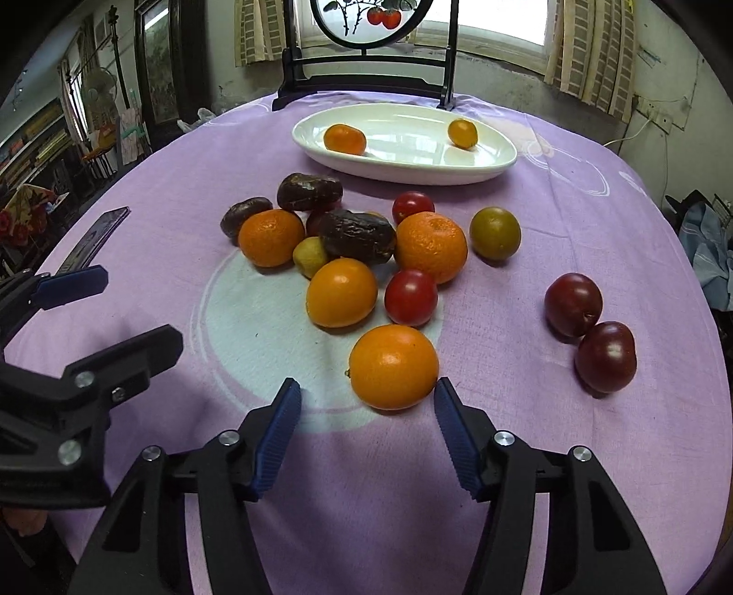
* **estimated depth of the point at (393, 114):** 13.5 in
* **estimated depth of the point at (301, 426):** 4.8 in
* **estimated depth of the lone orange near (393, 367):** 4.3 in
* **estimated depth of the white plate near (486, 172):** 8.1 in
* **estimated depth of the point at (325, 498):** 4.0 in
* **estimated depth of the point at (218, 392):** 5.1 in
